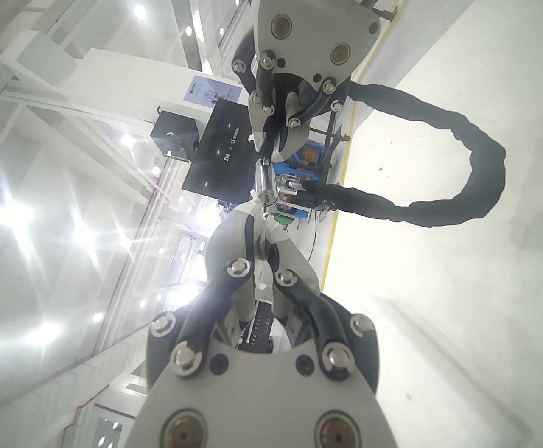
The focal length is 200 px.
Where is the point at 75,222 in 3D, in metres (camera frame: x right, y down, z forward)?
(-4.048, -0.041, 4.155)

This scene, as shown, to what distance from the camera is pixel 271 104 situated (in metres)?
0.148

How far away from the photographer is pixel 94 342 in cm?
480.5

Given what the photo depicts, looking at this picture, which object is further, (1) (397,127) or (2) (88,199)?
(2) (88,199)

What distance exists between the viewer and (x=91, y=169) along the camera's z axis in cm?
430.5

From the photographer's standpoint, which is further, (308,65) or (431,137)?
(431,137)

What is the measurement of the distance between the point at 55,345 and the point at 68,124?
4.627 metres

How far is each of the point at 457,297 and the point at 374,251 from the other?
0.206 metres

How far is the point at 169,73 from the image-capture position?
351.1 cm

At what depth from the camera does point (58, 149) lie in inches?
145.64

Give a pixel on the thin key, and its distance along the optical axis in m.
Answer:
(261, 243), 0.120 m

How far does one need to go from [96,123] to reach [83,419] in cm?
662.6

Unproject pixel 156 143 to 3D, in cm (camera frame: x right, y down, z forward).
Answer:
(-203.2, -153.3, 378.0)

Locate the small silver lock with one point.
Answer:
(263,180)

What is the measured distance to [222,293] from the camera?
80 millimetres

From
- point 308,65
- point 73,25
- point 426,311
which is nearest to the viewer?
point 308,65

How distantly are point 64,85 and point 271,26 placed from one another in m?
5.809

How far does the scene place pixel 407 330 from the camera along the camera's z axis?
0.304 metres

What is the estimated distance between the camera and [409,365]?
0.908ft
